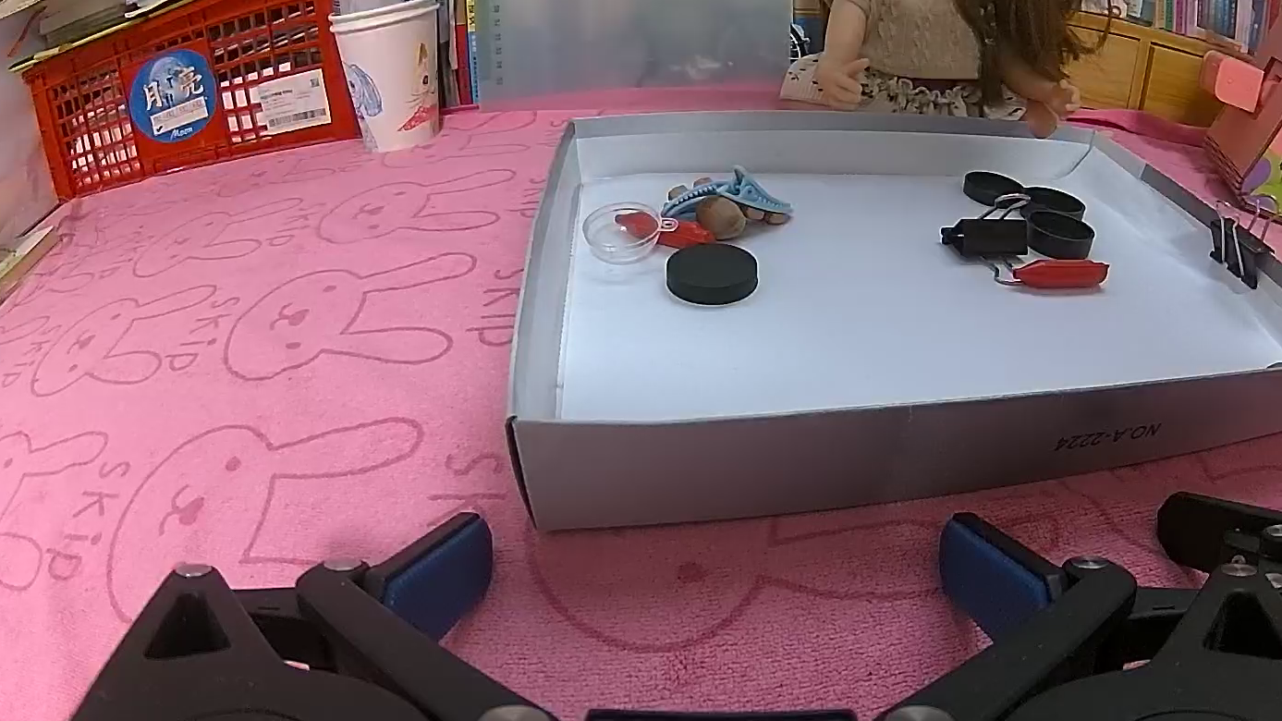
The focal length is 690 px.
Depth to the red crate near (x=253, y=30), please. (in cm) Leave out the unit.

38.5

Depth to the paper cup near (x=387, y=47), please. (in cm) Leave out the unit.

36.6

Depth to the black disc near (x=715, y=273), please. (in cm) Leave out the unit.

24.6

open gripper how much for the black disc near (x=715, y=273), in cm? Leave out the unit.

3.2

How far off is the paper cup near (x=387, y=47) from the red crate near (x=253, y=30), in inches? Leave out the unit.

5.9

